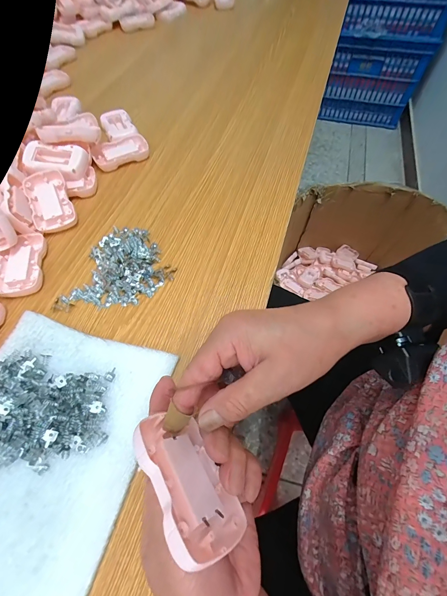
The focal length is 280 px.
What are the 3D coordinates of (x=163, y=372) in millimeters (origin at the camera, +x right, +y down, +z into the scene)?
(-60, 75, 283)

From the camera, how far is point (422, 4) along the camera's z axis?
1028 mm

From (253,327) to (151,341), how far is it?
15.6 cm

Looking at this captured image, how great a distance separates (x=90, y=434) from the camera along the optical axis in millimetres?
252

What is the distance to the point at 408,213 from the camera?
0.90m

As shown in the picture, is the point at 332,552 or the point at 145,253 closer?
the point at 332,552

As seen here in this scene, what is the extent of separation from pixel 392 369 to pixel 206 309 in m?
0.19

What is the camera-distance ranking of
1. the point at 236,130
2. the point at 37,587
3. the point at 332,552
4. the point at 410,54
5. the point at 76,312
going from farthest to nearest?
the point at 410,54 > the point at 236,130 > the point at 76,312 > the point at 332,552 > the point at 37,587

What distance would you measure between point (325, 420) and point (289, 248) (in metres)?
0.85

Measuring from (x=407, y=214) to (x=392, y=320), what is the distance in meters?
0.87

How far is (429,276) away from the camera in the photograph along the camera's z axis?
29.0cm

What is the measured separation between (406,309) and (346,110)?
1.79 m

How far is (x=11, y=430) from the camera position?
24.8 cm

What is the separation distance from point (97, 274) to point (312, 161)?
155.4 cm

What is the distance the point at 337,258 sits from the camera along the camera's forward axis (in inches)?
41.90

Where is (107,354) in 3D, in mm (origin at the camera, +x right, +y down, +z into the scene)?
(-121, 59, 294)

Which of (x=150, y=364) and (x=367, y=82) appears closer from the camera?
(x=150, y=364)

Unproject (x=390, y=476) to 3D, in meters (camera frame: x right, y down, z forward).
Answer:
(0.140, 0.150, 0.236)

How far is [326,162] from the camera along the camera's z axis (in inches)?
61.25

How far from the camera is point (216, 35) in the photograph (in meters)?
0.88

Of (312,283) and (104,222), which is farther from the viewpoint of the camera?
(312,283)

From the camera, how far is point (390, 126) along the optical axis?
5.317ft

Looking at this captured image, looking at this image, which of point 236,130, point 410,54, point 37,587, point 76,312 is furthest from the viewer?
point 410,54
